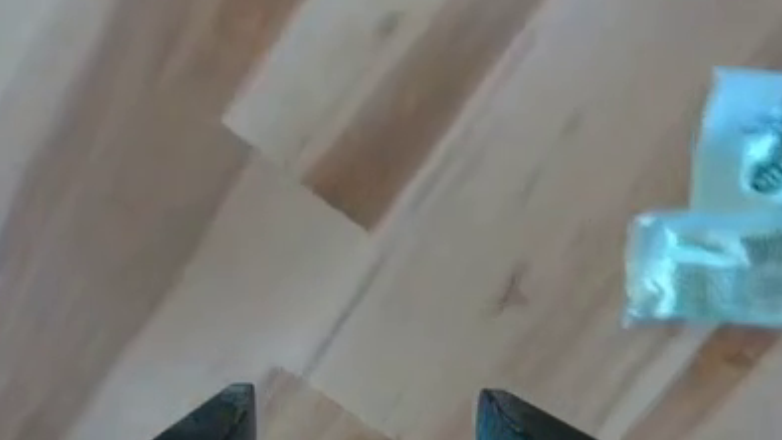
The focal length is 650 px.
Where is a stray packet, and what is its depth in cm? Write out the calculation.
Position in the image: (725, 267)
Endpoints: (744, 324), (748, 214)
Size in the image = sqrt((748 - 744)**2 + (324 - 214)**2) = 110 px
True size ~ 2.7 cm
Distance from the camera = focal length * true size / size in the image = 650 * 2.7 / 110 = 16.0 cm
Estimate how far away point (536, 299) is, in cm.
16.3
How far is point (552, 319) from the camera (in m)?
0.164
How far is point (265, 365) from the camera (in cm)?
16.3
